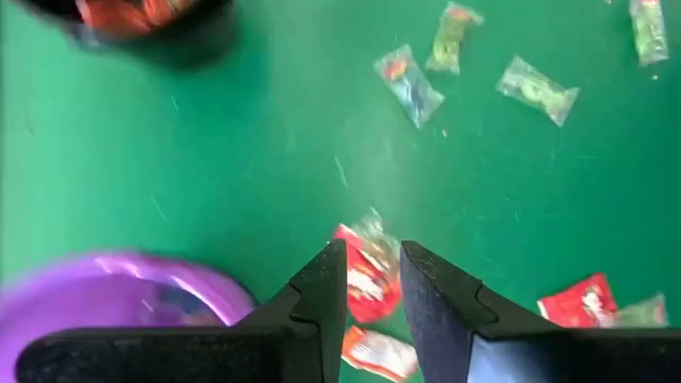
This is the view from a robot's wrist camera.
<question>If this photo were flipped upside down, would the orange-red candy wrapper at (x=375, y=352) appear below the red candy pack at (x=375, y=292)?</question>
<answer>No</answer>
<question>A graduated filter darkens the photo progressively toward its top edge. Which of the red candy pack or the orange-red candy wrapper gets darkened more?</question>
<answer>The red candy pack</answer>
